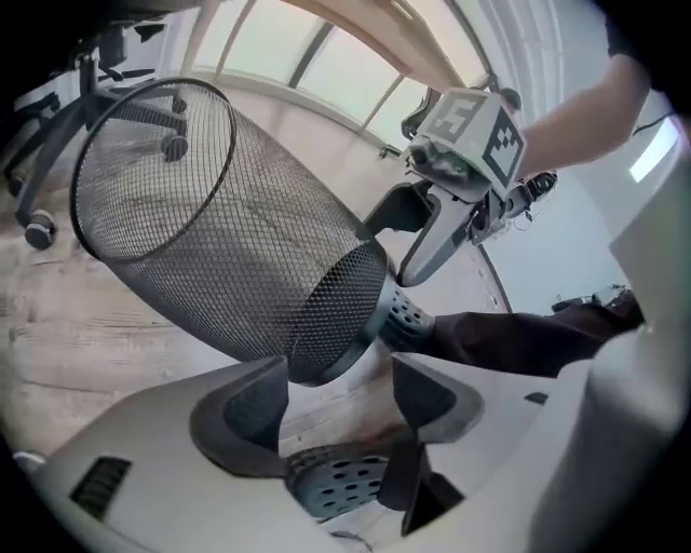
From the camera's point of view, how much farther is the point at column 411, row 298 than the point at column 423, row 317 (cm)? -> 16.0 centimetres
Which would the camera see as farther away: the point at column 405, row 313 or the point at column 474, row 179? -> the point at column 405, row 313
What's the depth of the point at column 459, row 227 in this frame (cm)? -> 11.2 centimetres
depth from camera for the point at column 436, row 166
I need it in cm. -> 12.1 centimetres
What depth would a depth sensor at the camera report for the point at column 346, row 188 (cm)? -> 56.9 centimetres
